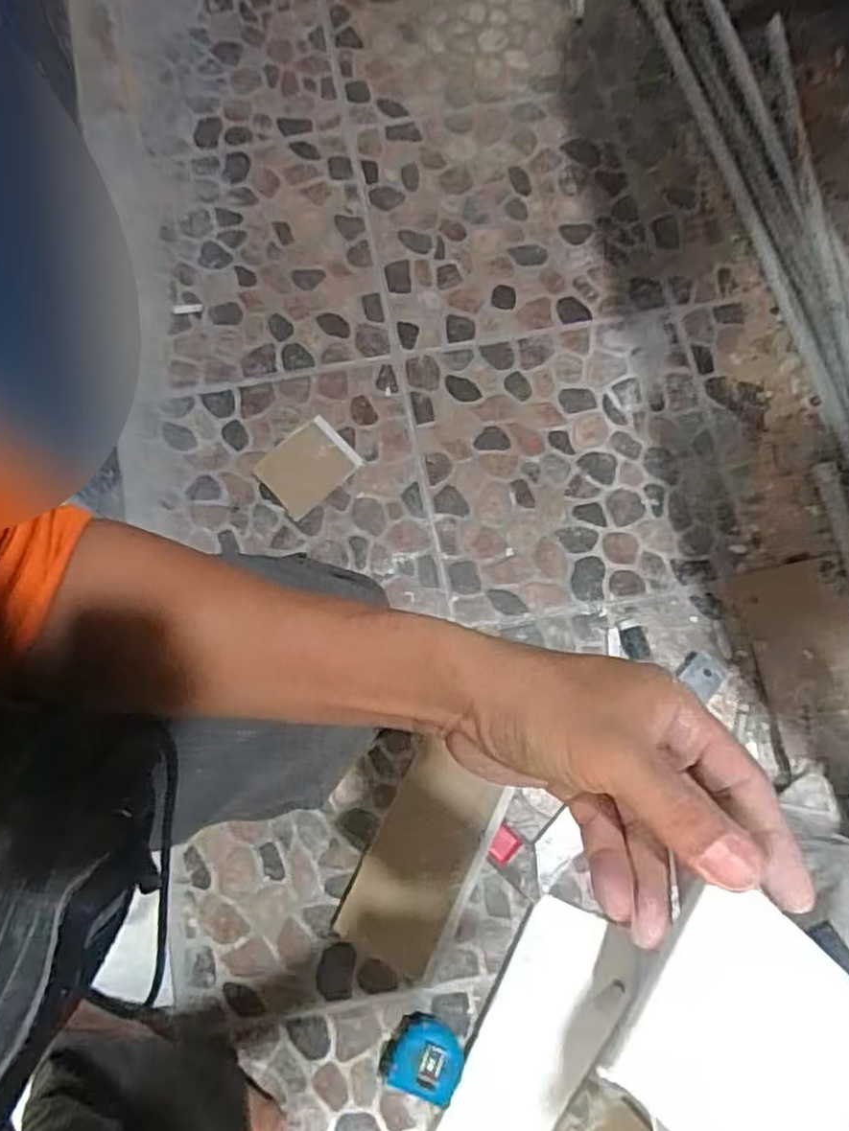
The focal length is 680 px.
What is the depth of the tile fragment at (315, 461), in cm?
77.1
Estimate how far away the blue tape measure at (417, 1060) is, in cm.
62.2
